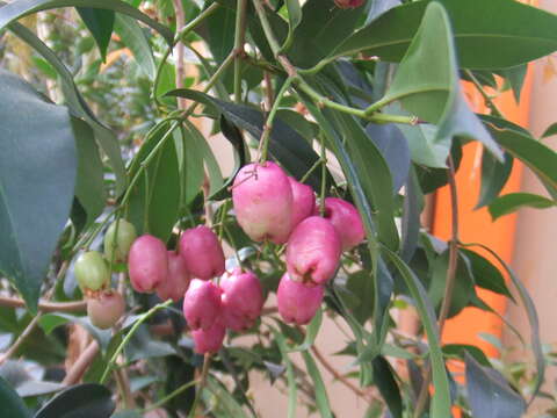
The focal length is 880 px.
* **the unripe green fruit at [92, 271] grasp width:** 1 centimeter
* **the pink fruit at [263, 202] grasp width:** 2 centimeters
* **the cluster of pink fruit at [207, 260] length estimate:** 9 centimeters
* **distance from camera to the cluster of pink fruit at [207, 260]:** 27 centimeters
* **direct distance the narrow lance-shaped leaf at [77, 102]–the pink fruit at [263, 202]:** 6 centimeters
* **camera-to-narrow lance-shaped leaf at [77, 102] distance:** 24 centimeters
